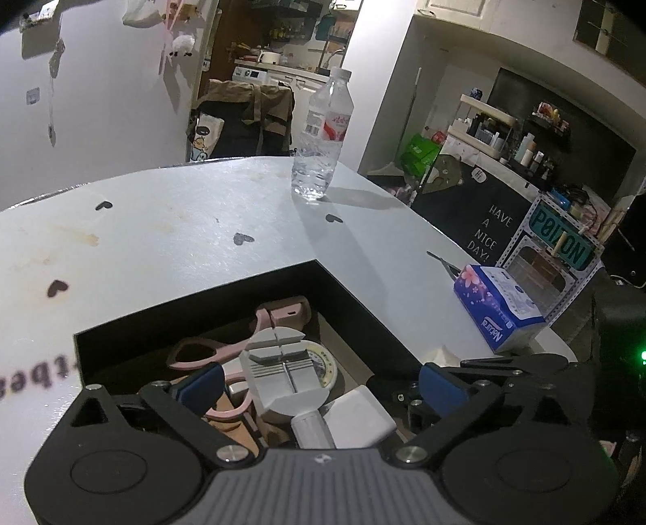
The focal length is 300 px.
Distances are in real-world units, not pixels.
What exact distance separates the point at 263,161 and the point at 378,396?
1.703 ft

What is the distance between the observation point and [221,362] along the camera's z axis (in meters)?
0.203

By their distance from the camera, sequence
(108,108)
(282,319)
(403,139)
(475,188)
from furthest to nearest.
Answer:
(403,139)
(475,188)
(108,108)
(282,319)

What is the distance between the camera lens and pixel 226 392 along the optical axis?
0.622ft

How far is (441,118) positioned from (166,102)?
172.7 cm

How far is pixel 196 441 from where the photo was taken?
0.059 m

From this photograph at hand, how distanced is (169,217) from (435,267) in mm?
392

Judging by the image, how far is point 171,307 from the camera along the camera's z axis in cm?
18.3

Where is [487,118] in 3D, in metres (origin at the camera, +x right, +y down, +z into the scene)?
(0.885, -0.809, 1.349)

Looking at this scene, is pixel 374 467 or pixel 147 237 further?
pixel 147 237

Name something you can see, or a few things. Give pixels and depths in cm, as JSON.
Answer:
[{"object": "round cream case", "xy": [325, 364], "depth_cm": 23.3}, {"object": "white flat block", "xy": [359, 417], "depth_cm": 19.0}, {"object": "white table", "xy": [169, 242], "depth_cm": 32.9}, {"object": "black box", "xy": [355, 307], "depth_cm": 23.0}]

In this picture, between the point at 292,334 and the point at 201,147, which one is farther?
the point at 201,147

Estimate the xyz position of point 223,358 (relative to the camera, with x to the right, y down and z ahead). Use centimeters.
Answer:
(-7.2, 6.8, 20.3)

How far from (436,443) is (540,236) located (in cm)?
147.4

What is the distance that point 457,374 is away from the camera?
18.5 cm

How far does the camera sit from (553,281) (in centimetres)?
110.6

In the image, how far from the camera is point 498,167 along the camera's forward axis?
1.293 meters

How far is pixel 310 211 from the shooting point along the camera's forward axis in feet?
1.551
